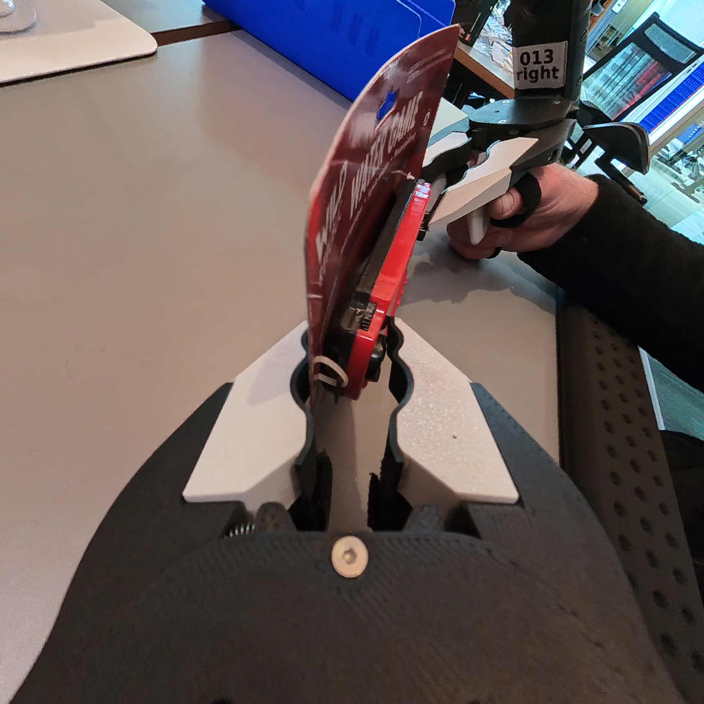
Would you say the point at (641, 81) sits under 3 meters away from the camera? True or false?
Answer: True
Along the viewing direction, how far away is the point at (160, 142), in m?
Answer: About 0.238 meters
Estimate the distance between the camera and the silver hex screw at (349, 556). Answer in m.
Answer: About 0.052 meters
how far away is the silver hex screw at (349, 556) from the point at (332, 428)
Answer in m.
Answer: About 0.131 meters
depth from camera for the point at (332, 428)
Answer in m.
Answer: About 0.181 meters
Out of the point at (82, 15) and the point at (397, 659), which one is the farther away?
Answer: The point at (82, 15)
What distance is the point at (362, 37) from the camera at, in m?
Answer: About 0.337 meters
